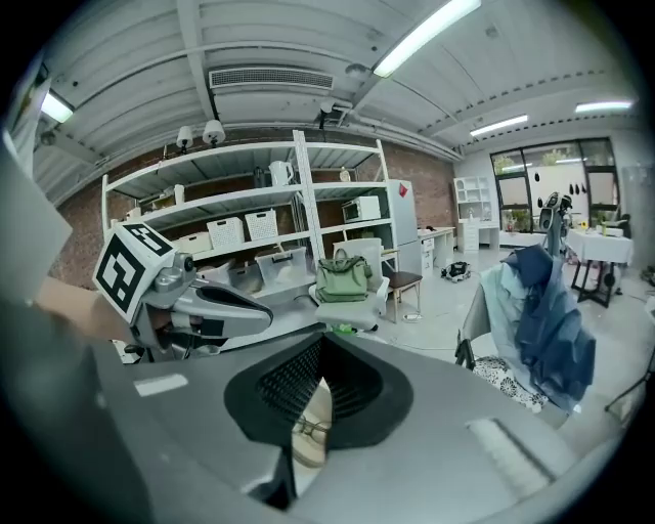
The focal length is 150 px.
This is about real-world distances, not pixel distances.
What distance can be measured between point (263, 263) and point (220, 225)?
0.458 metres

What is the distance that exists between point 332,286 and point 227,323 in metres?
1.102

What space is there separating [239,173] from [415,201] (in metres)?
2.971

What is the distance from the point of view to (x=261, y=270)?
119.6cm

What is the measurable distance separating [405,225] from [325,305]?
1.454 m

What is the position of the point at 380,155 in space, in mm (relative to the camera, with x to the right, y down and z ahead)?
(637, -1191, 1548)

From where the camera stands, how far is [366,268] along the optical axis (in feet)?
4.035

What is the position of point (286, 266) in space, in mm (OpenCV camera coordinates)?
(-323, 73, 1255)

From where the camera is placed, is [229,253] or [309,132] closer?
[229,253]

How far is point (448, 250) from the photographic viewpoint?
240.7cm

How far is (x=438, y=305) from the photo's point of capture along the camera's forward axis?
146.8cm

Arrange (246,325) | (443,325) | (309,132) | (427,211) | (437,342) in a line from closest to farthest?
(246,325) → (437,342) → (443,325) → (309,132) → (427,211)

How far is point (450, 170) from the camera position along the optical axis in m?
3.197

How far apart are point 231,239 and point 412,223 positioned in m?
2.094

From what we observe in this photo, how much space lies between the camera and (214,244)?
1.073 meters

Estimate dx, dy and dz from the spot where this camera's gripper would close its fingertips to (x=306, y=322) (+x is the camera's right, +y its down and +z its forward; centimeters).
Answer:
(-17.2, 57.3, 130.9)

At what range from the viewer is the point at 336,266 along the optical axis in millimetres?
1315

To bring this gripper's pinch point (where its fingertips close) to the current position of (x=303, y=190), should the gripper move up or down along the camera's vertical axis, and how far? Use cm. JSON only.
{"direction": "up", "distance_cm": 63.9}

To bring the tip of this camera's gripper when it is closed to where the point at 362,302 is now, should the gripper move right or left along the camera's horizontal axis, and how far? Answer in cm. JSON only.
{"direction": "right", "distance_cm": 28.5}

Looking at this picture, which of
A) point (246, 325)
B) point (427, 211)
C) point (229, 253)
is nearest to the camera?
point (246, 325)

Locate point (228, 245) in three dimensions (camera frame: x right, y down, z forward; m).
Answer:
(-0.771, -0.101, 1.122)

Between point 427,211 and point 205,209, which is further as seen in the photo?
point 427,211

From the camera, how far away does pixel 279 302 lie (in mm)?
1885

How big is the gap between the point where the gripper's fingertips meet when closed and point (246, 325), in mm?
82

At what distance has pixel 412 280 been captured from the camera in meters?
1.383

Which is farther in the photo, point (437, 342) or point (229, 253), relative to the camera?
point (229, 253)

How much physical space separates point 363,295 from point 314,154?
4.864 feet
